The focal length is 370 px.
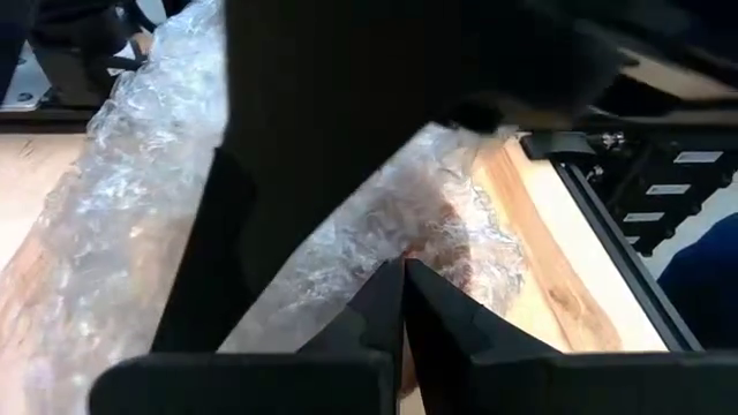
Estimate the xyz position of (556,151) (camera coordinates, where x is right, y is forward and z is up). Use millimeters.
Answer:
(149, 301, 49)

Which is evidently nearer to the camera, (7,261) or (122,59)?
(7,261)

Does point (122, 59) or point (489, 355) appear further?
point (122, 59)

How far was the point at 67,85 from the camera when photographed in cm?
26.3

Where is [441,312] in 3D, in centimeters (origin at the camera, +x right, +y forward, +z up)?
(1.3, 7.2, -1.9)

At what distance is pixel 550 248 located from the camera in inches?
9.48

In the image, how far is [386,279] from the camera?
3.51 inches

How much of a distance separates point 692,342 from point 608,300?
0.150 ft

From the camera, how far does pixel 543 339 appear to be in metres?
0.198

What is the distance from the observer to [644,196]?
0.409 meters

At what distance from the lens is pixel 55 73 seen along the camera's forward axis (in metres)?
0.256

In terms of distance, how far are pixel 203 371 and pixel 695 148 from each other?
1.571 feet

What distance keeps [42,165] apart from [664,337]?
1.360 ft

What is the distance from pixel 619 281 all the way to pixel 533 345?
0.216m

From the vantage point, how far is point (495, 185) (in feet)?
0.908

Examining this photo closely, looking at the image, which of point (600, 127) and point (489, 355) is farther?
point (600, 127)

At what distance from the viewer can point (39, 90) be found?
28.8 cm

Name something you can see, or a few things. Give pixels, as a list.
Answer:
- bubble wrap (420,235)
